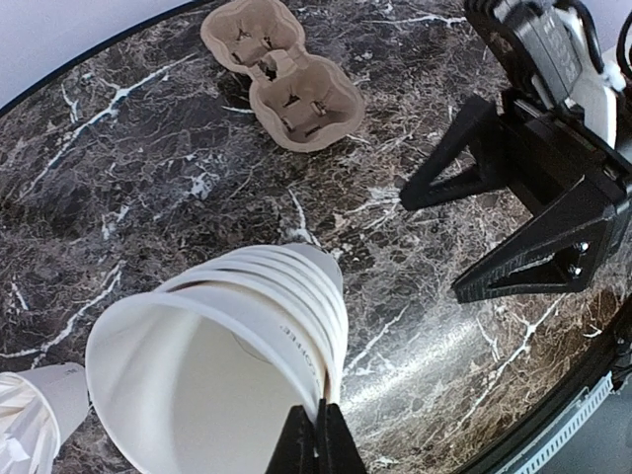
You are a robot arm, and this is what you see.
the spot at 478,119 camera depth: 16.5 cm.
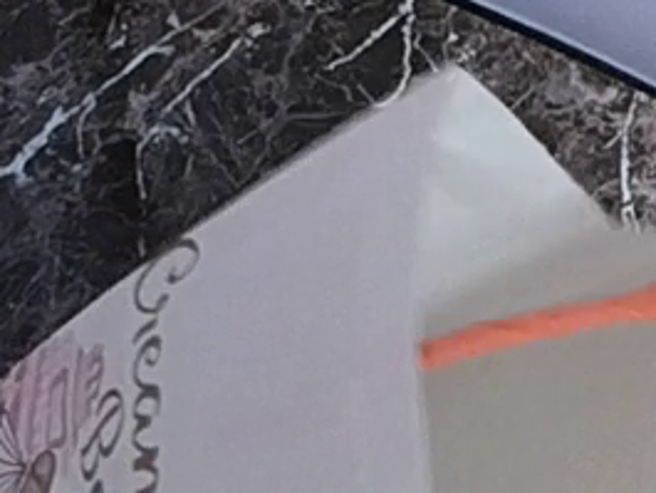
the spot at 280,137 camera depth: 51.2 cm.
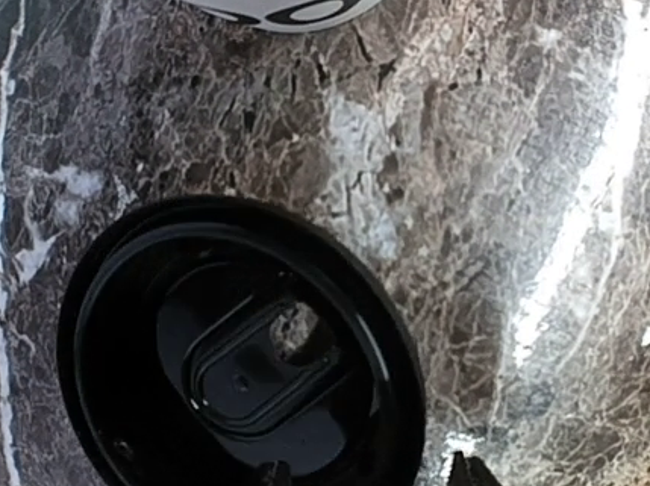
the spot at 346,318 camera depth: 10.7 cm.
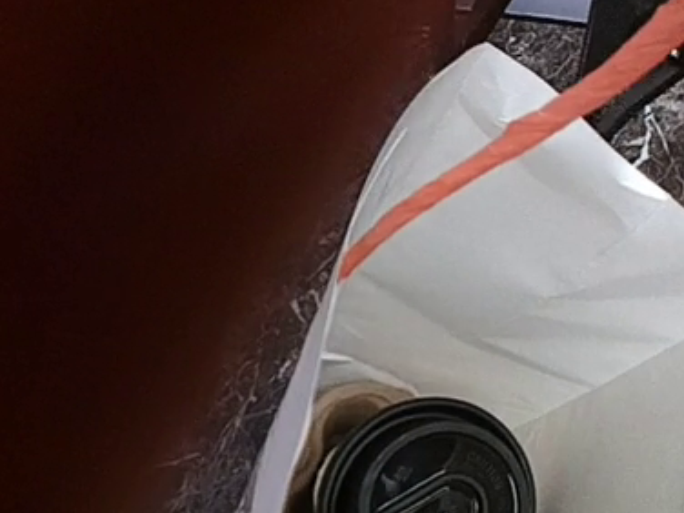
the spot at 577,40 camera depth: 56.3 cm.
